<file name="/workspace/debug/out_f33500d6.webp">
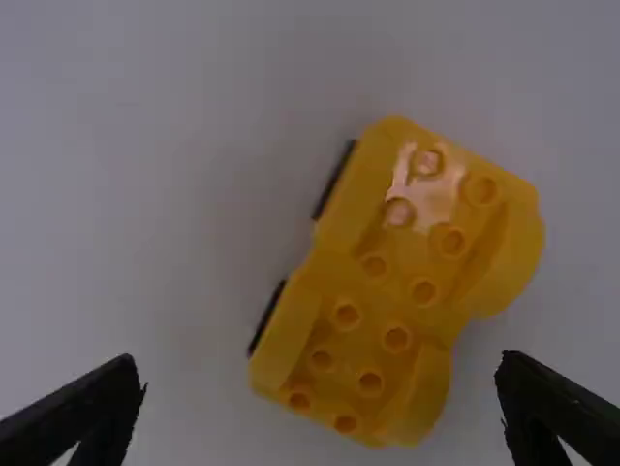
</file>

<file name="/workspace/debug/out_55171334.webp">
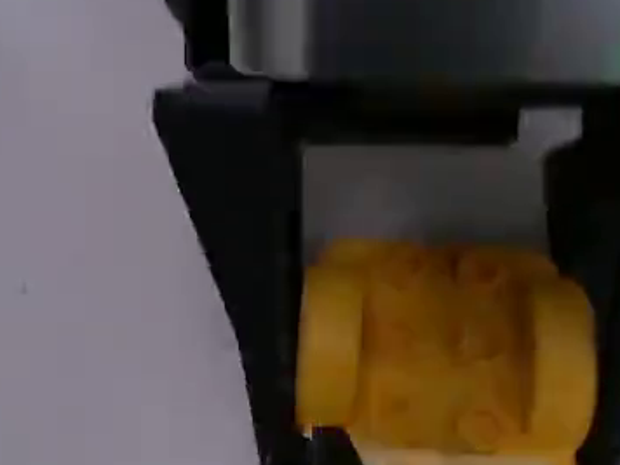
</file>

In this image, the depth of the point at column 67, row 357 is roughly 16.8 cm.
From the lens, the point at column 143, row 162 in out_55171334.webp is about 19.6 cm away.
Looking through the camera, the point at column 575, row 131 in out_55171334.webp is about 19.1 cm away.
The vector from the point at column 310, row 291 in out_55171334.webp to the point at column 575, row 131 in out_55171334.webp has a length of 10.6 cm.
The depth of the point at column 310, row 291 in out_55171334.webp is 12.6 cm.
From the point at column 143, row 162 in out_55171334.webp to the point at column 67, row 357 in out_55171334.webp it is 5.9 cm.
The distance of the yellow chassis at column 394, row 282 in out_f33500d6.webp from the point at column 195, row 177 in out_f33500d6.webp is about 7.3 cm.
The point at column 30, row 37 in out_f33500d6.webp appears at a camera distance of 12.1 cm.
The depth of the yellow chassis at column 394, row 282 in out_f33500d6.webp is 10.7 cm.
